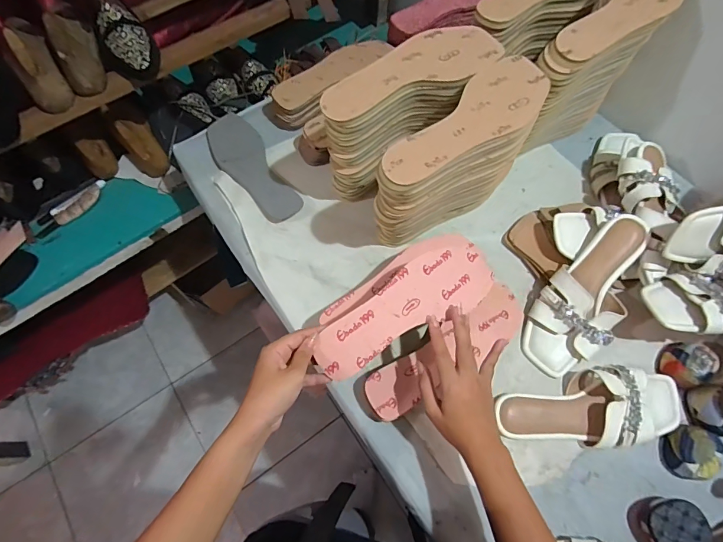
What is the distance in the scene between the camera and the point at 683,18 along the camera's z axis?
563 millimetres

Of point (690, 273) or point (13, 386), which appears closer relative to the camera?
point (690, 273)

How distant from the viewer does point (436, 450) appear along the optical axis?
479 mm

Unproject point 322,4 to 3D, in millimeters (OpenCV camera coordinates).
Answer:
(-75, -519, 738)

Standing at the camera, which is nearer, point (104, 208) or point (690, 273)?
point (690, 273)

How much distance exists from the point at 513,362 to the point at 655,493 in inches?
8.47

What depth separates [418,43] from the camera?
0.465 m

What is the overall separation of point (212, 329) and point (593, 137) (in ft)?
3.793

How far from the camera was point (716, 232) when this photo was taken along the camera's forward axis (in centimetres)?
47.0

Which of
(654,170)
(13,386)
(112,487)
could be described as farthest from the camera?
(112,487)

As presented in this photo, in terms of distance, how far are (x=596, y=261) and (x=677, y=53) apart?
356 mm

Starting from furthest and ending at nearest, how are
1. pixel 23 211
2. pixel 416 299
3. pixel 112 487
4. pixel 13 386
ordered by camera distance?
pixel 112 487
pixel 13 386
pixel 23 211
pixel 416 299

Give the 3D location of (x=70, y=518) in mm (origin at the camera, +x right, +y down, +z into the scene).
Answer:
(-863, 734, 1126)

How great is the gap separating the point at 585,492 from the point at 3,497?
1519 mm

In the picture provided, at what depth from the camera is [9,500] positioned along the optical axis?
1.112 metres

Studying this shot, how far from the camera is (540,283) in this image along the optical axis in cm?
55.8

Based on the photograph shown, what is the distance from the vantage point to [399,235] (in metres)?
0.555

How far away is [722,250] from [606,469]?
1.020 ft

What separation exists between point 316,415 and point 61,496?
778 mm

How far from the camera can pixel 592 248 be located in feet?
1.736

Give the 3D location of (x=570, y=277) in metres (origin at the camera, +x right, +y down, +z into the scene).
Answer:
(0.287, 0.008, 0.519)

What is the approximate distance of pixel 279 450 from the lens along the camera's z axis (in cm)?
121.5

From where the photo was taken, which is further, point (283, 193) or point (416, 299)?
point (283, 193)
